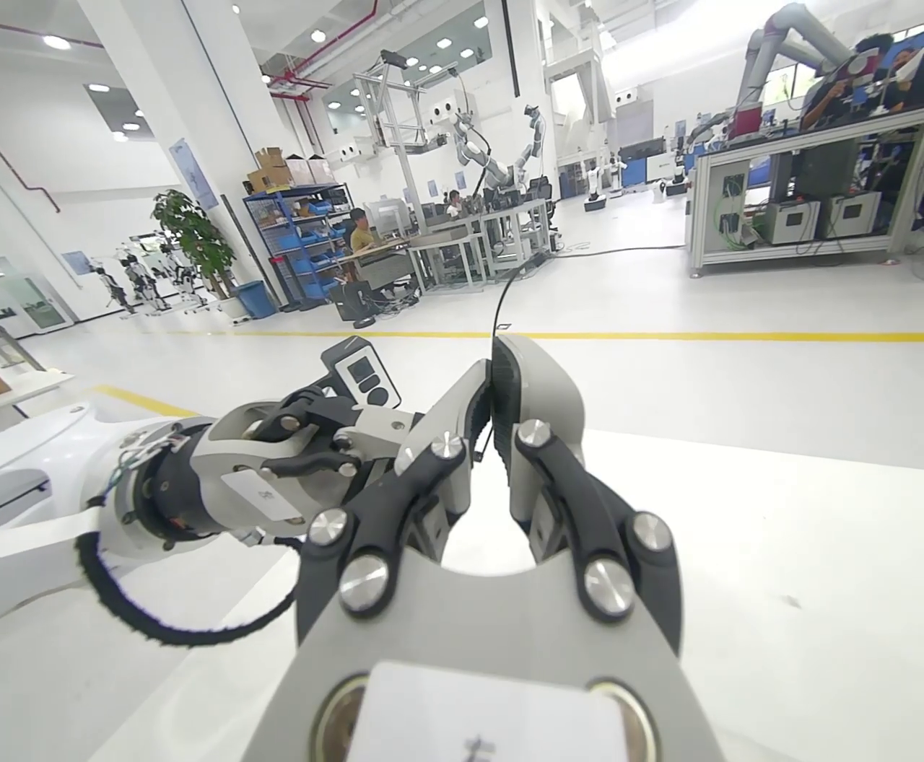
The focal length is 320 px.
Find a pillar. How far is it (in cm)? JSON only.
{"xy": [184, 59], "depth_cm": 363.8}
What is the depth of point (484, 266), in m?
3.96
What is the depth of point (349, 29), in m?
4.92
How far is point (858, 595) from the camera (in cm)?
26.4
